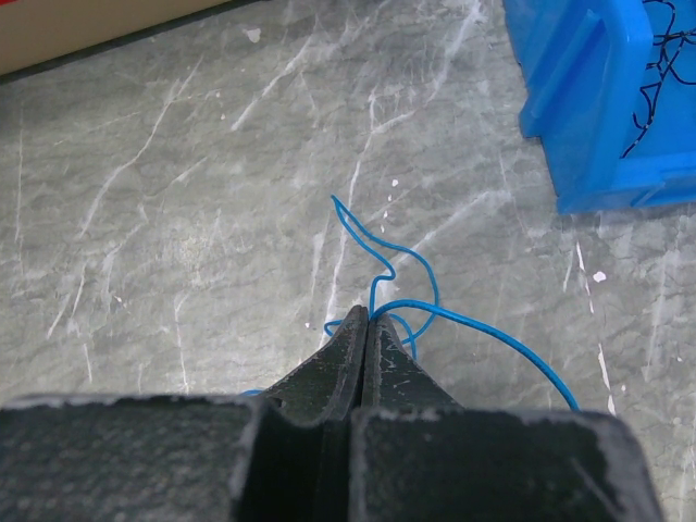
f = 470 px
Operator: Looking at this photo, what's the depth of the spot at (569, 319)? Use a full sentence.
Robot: The spot at (569, 319) appears at a camera distance of 246 millimetres.
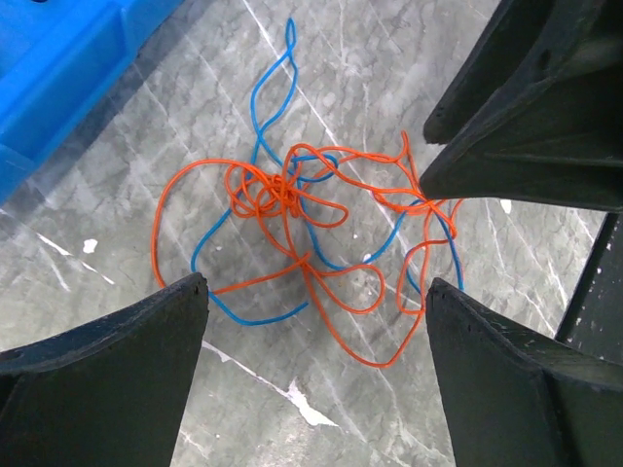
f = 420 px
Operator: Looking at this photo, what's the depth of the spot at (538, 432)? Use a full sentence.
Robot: The spot at (538, 432) appears at a camera distance of 65 millimetres.
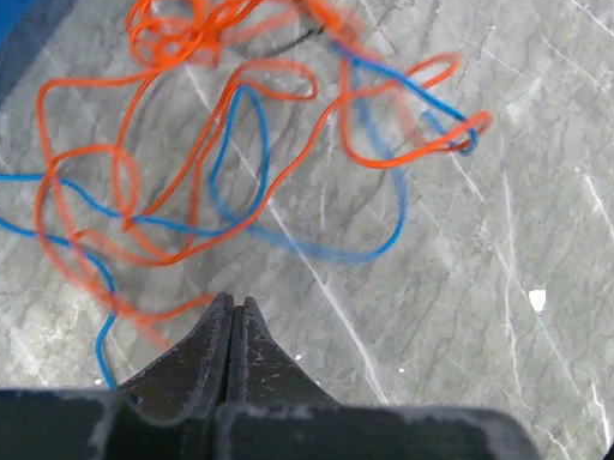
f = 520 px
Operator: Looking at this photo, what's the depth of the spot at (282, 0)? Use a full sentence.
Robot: The spot at (282, 0) appears at a camera distance of 200 millimetres.
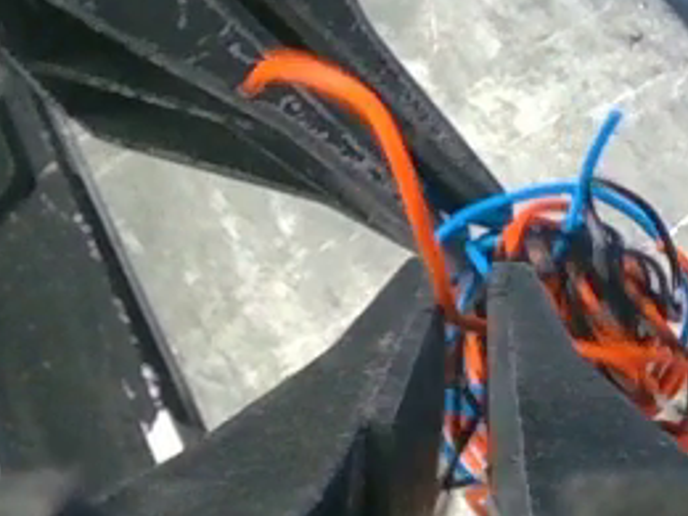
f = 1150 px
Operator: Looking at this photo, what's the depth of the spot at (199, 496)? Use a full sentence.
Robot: The spot at (199, 496) appears at a camera distance of 81 millimetres.
